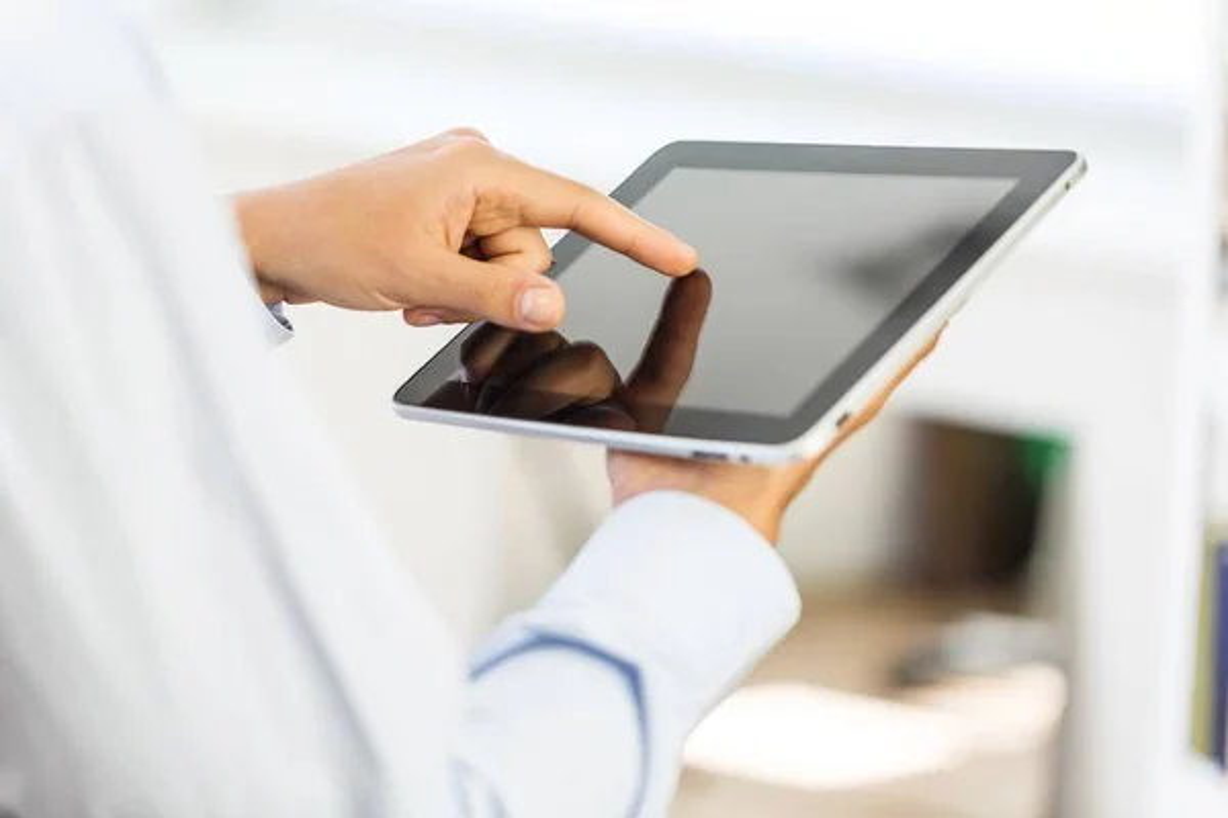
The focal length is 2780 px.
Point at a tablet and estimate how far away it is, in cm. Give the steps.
Position in the image: (750, 301)
Edges: (412, 418), (1081, 166)
Size in pixels = √((1081 − 412)² + (418 − 166)²) = 715 px
Actual size ≈ 29.2 cm
Distance = focal length × actual size ÷ size in pixels = 2780 × 29.2 ÷ 715 = 113.5 cm
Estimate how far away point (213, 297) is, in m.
0.876
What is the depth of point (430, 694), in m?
0.928
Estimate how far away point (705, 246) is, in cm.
118.4
